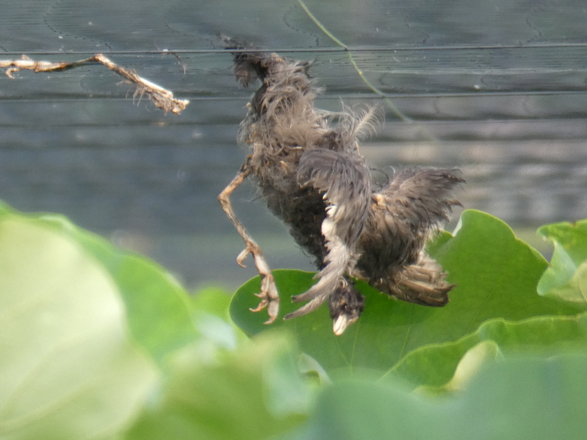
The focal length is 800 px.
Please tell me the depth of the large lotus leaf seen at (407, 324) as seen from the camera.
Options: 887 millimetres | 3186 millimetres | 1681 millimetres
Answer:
887 millimetres
